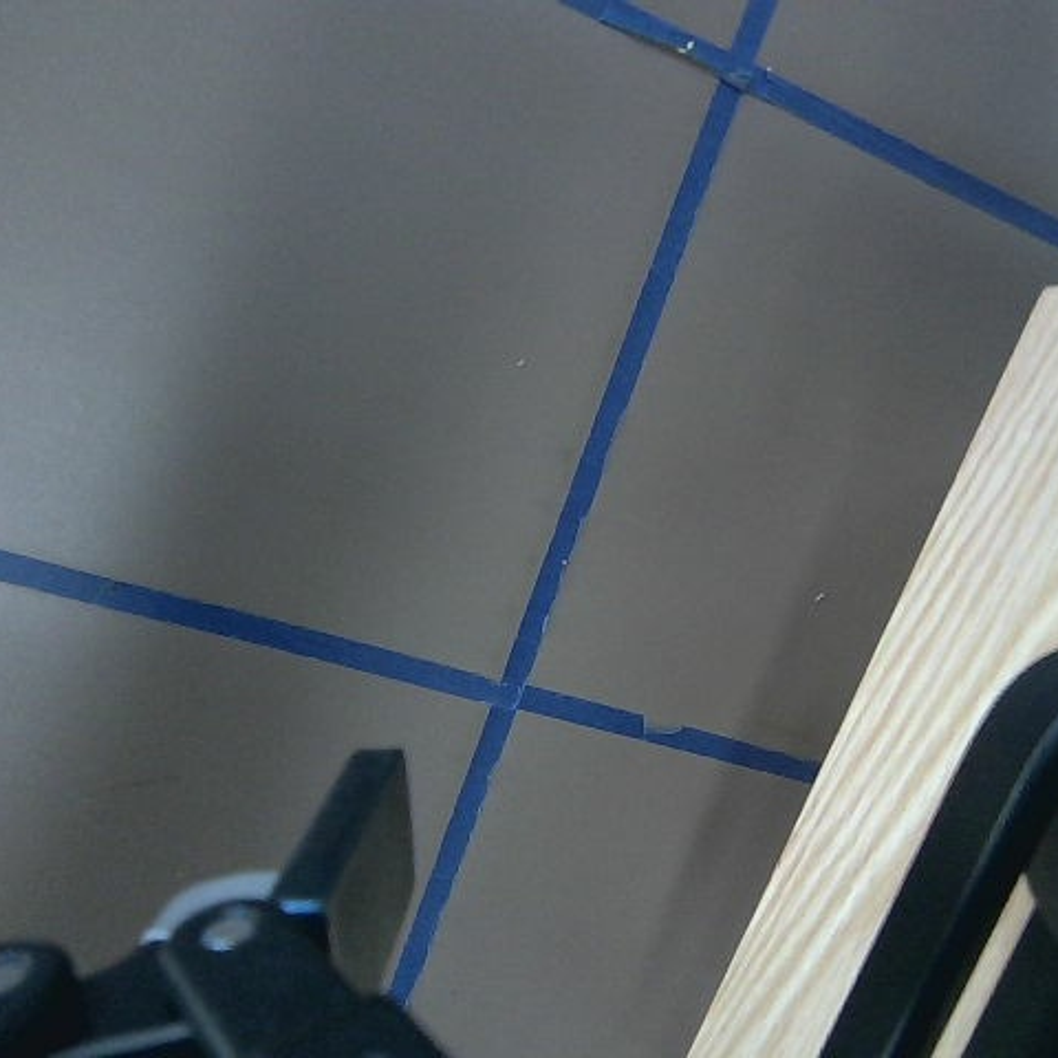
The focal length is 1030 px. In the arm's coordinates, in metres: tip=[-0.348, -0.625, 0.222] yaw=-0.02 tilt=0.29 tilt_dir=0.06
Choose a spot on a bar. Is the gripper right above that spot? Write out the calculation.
Bar: pixel (1023, 838)
Spot straight below the gripper: (511, 527)
Error right in the picture ≈ 0.029 m
Error up in the picture ≈ 0.003 m
Picture right, in the arm's axes = (cos(yaw), sin(yaw)) = (cos(-0.02), sin(-0.02)) = (1.000, -0.020)
Picture up, in the arm's axes = (-sin(yaw), cos(yaw)) = (0.020, 1.000)
Move = error right * picture right + error up * picture up = 0.029 * (1.000, -0.020) + 0.003 * (0.020, 1.000) = (0.029, 0.002) m
Target = tip + move = (-0.348, -0.625) + (0.029, 0.002) = (-0.319, -0.623) m
Distance to move = sqrt(0.029^2 + 0.002^2) = 0.029 m
Lined up (within 0.02 m)? 0.029 >= 0.02, so no
